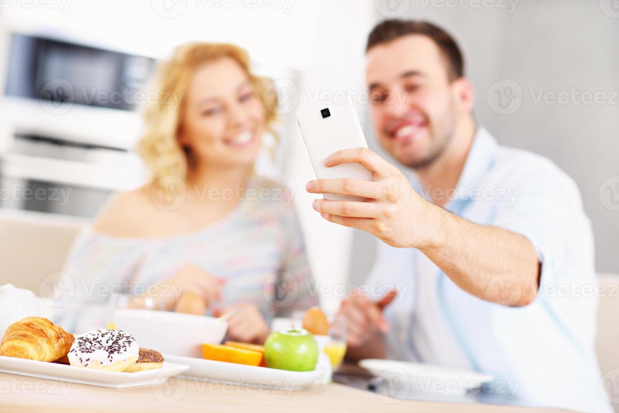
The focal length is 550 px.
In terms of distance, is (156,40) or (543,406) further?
(156,40)

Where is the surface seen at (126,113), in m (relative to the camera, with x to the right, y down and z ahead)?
(-0.79, -0.40, 2.38)

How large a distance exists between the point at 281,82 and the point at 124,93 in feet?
2.27

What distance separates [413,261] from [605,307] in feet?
1.83

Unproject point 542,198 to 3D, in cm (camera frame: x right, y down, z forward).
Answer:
(59, -2, 139)

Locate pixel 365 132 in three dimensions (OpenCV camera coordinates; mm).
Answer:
(265, -351, 2596)

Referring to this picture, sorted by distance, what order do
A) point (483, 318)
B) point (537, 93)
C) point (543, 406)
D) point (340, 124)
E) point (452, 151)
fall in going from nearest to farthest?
point (340, 124) < point (543, 406) < point (483, 318) < point (452, 151) < point (537, 93)

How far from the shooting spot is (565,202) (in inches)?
56.1

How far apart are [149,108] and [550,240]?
1.68 m

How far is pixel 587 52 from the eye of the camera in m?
2.14

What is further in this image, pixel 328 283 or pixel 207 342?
pixel 328 283

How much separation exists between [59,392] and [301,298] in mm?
1466

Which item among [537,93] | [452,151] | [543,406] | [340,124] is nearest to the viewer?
[340,124]

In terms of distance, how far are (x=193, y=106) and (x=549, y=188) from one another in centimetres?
135

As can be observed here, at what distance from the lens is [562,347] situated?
57.8 inches

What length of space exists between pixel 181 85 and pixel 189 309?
135cm

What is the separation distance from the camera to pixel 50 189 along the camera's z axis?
7.70ft

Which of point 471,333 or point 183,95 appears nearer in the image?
point 471,333

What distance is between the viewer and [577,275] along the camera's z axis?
146cm

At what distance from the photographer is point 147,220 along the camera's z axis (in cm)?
211

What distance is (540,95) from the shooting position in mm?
2238

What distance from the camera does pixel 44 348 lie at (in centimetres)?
67

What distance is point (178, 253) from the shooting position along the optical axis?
2.10 metres
